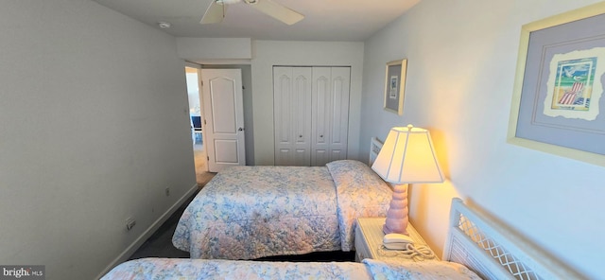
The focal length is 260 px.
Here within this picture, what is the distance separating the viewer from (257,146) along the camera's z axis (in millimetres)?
3936

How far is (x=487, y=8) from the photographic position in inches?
47.3

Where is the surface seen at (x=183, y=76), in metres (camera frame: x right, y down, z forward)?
(-1.57, -0.84, 3.43)

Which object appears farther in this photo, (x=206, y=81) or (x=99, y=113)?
(x=206, y=81)

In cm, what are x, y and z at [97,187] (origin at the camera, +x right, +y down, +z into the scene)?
(-160, 37, 203)

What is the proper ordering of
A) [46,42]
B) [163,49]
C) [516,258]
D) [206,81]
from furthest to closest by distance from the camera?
1. [206,81]
2. [163,49]
3. [46,42]
4. [516,258]

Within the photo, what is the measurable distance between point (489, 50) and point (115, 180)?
277cm

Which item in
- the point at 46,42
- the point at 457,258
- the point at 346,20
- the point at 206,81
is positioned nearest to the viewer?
the point at 457,258

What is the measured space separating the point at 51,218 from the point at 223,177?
1.26 metres

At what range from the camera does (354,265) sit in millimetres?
1369

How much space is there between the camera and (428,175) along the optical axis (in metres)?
1.46

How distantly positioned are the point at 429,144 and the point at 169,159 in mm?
2854

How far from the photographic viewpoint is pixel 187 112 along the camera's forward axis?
3.56 m

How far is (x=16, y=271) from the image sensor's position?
4.80 ft

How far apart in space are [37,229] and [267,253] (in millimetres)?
1514

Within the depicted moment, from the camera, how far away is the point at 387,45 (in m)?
2.64

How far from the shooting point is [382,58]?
2793 mm

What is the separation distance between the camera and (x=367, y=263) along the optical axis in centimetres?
134

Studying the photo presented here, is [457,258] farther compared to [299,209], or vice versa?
[299,209]

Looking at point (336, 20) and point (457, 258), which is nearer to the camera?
point (457, 258)

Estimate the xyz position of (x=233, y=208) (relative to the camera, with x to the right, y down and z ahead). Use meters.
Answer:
(-0.57, 0.57, 2.16)

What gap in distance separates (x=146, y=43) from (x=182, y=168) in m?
1.62

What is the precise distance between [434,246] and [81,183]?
8.09 ft
